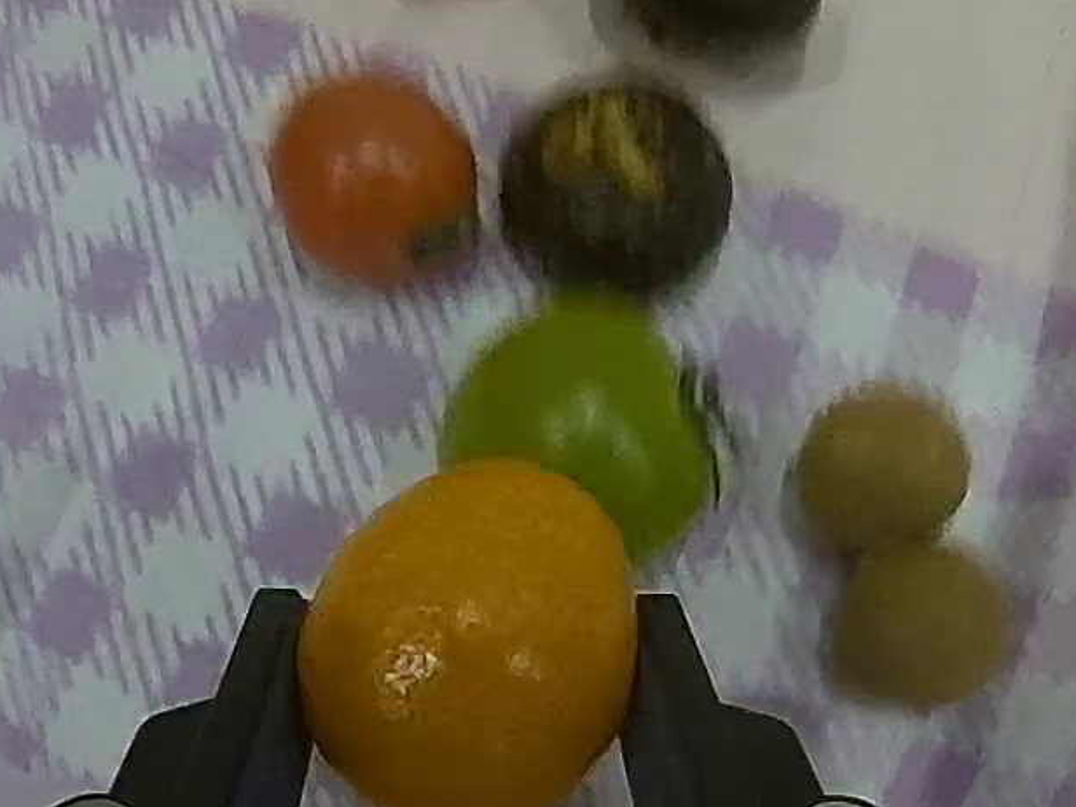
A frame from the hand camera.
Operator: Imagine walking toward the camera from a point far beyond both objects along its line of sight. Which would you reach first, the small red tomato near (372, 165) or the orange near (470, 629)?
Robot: the small red tomato
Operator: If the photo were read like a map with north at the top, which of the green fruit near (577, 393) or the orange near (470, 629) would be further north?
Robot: the green fruit
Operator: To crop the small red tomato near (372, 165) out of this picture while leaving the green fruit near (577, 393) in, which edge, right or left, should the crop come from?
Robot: left
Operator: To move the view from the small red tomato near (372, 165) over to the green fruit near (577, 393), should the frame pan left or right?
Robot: right
